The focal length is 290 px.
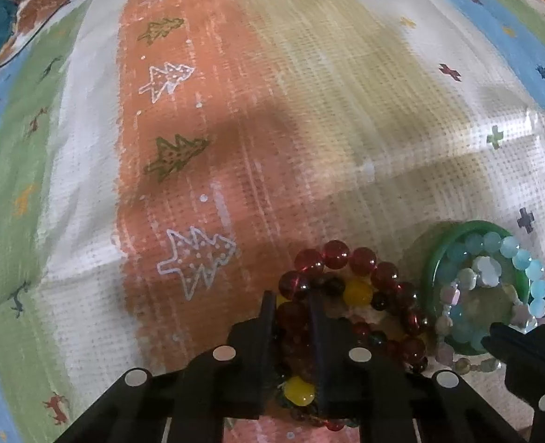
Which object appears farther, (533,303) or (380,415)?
(533,303)

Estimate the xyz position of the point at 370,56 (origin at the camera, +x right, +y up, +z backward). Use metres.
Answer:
(0.064, 0.113, -0.163)

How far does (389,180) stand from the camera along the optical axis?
0.14 metres

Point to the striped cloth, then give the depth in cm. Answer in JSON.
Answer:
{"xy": [238, 108], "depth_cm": 16.2}

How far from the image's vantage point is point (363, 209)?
5.46 inches

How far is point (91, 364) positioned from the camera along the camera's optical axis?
0.407 ft

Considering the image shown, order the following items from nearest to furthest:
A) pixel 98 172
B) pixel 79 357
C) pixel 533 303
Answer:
pixel 533 303, pixel 79 357, pixel 98 172

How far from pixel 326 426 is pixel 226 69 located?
0.712 ft

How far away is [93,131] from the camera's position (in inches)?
6.76

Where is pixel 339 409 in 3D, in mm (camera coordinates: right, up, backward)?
(16, -48, -60)

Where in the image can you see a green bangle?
[439,249]

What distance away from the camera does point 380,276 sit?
0.12 metres

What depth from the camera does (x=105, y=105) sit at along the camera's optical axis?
177 millimetres

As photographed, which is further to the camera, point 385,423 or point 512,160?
point 512,160

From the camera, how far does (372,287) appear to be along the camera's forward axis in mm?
126

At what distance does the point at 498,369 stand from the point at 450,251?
3.07 inches

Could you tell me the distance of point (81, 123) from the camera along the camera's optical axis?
6.92 inches

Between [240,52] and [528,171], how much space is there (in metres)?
0.21

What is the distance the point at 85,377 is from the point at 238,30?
256 millimetres
